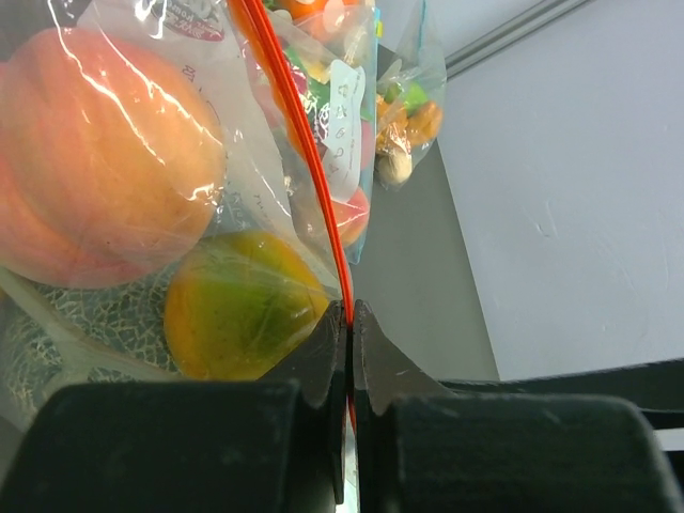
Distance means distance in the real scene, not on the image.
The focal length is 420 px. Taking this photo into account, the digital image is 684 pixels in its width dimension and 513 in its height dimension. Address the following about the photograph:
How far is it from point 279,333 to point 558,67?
2.351ft

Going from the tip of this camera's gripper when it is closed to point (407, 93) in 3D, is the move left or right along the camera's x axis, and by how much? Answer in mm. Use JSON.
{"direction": "right", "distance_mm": 70}

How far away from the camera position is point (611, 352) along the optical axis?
25.47 inches

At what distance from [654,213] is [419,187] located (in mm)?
342

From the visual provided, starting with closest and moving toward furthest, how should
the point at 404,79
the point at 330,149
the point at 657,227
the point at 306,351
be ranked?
the point at 306,351, the point at 330,149, the point at 404,79, the point at 657,227

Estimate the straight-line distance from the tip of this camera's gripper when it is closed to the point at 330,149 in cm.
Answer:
21.4

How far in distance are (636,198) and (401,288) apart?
38.9 centimetres

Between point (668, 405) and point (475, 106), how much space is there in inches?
27.79

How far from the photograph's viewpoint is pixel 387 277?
20.61 inches

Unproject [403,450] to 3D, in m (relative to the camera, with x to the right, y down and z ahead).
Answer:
(0.004, 0.016, 0.033)

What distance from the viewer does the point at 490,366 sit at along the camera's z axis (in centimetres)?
68.7

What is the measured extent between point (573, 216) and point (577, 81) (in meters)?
0.21

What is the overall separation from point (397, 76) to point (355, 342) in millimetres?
465

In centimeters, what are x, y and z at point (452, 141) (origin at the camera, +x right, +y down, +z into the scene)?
(19.8, -21.8, 78.7)

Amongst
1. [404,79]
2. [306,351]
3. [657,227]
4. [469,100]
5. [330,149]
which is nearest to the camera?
[306,351]

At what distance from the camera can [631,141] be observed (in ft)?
2.01

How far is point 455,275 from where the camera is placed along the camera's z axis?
0.67 meters

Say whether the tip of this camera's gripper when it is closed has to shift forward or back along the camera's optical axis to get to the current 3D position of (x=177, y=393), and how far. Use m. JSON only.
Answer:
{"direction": "back", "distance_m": 0.115}

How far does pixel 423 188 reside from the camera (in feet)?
2.16

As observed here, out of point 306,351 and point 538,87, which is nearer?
point 306,351

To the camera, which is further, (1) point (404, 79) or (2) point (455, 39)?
(2) point (455, 39)

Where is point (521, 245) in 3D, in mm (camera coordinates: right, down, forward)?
(301, -21, 721)

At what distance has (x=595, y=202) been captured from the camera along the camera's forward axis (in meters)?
0.65

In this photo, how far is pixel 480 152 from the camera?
0.76 m

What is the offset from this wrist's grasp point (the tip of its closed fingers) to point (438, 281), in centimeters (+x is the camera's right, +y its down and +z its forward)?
(13.5, 1.7, 47.2)

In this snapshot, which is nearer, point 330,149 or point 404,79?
point 330,149

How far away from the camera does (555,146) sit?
0.68 metres
